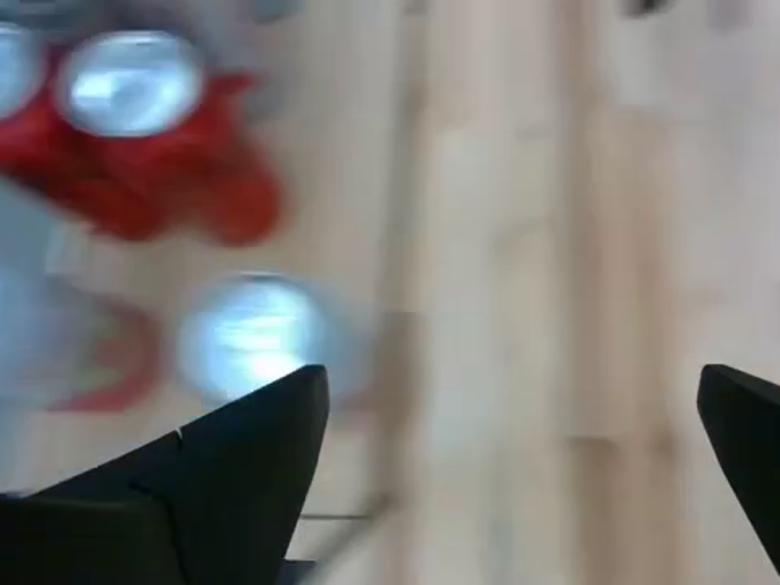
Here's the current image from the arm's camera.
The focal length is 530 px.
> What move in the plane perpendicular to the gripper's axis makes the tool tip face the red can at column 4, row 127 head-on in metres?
0.217 m left, then 0.048 m up
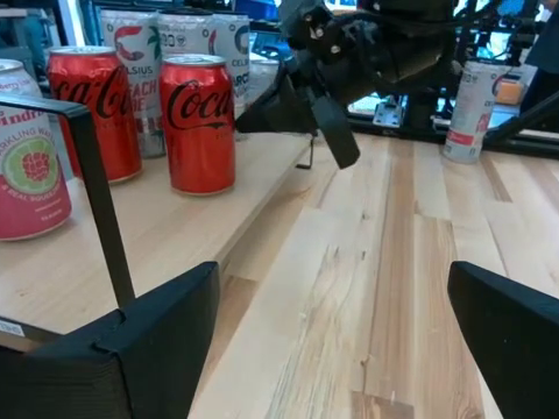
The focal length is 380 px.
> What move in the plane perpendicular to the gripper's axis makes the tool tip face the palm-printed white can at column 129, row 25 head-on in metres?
0.179 m left, then 0.104 m up
